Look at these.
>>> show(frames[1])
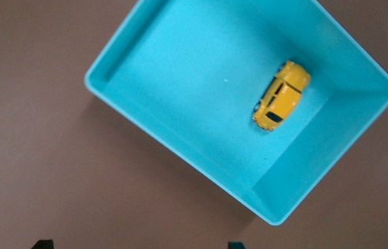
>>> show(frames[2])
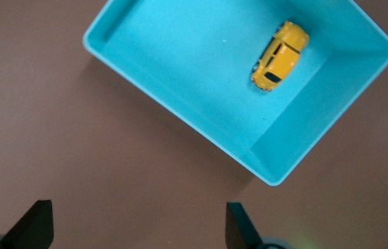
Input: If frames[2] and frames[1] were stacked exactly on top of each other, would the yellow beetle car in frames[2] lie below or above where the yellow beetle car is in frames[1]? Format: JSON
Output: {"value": "above"}
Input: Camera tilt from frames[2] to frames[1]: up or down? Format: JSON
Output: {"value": "up"}
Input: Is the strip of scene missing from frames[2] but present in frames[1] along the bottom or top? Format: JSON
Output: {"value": "top"}
